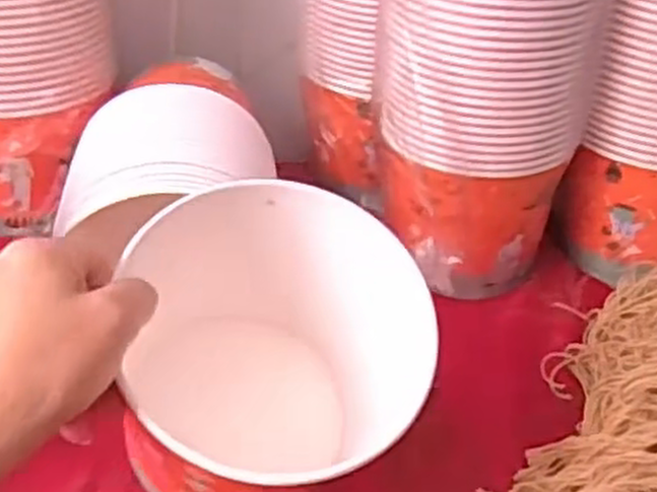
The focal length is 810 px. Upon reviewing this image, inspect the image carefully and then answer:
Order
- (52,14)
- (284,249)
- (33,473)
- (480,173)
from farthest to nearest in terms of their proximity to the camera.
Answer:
(52,14) → (480,173) → (33,473) → (284,249)

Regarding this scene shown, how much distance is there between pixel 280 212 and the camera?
1.518 feet

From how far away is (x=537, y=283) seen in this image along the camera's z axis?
0.733m

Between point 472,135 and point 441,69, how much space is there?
0.185 feet

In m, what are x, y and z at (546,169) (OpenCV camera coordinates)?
(0.180, -0.063, 0.649)

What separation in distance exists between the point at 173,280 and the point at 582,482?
0.280m

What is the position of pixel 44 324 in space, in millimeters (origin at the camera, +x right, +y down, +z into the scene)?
(-112, 30, 344)

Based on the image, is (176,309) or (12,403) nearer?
(12,403)

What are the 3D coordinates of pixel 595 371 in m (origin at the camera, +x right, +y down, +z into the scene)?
(0.199, 0.094, 0.596)

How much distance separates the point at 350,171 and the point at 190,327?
0.381 metres

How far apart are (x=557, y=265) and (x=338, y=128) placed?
0.252 metres

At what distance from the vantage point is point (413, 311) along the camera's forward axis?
0.444m

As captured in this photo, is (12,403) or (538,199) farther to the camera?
(538,199)

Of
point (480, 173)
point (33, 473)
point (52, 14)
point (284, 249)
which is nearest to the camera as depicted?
point (284, 249)

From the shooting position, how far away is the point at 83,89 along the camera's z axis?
0.730 m

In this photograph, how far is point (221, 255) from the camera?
0.468 meters

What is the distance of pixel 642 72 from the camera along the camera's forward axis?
0.615 m

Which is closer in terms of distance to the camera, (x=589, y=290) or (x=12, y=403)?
(x=12, y=403)

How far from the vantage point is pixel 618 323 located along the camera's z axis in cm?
60.2

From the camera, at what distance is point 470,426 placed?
23.64 inches

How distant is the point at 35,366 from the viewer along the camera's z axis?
1.098 feet

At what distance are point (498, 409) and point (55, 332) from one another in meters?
0.369

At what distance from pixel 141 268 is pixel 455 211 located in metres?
0.273
